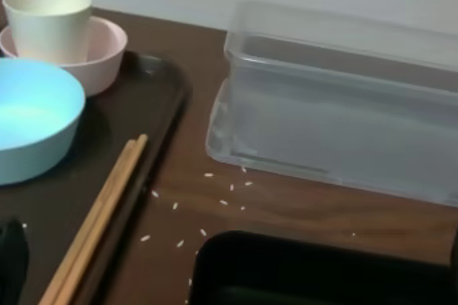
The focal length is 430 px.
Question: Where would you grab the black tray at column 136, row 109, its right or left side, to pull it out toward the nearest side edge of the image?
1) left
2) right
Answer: 1

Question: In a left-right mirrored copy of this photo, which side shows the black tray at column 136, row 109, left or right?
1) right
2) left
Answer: 1

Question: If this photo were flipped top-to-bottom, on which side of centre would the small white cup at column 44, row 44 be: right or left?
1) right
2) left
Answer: 2

